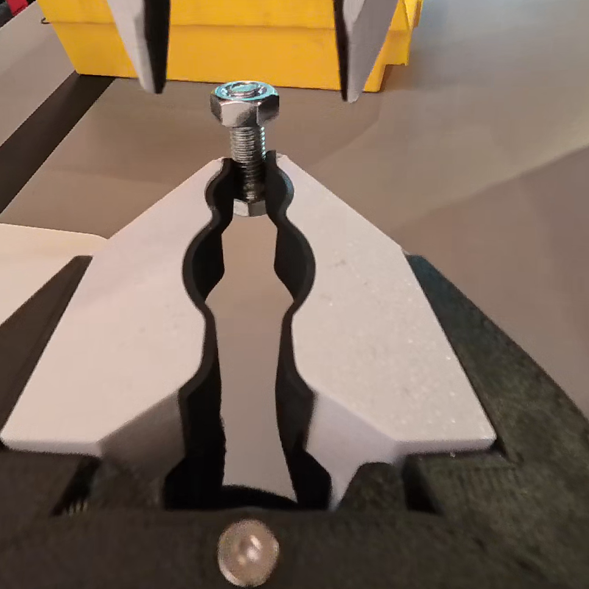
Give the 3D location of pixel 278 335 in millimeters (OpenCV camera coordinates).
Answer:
(-9, 16, 242)

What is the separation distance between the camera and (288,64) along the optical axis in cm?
34.1

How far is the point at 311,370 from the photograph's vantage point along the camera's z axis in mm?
76

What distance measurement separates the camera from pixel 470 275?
0.828 ft

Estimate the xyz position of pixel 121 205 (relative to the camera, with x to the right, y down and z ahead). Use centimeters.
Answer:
(-11.0, -5.9, 29.5)

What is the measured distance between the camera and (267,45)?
0.328 metres

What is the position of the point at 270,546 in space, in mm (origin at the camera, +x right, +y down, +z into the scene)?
(-3, 25, 56)

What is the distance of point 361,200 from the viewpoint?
0.942ft

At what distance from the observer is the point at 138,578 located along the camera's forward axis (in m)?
0.052

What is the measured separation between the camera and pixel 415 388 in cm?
7.5

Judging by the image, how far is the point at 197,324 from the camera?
80 millimetres

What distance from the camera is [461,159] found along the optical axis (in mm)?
303
